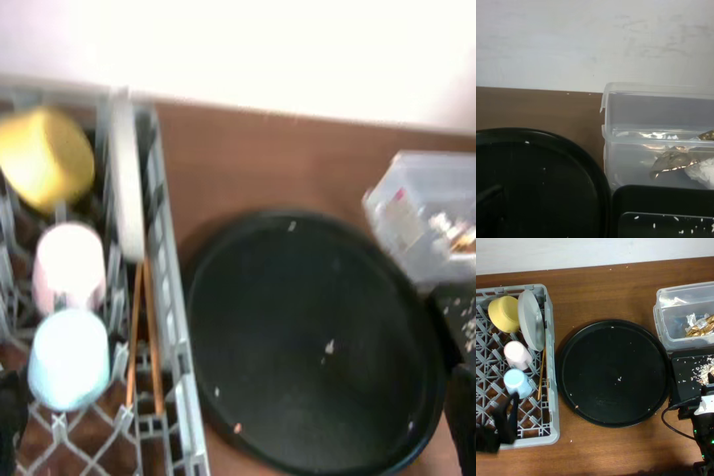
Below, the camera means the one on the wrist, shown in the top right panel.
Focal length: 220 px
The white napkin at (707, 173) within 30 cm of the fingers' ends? yes
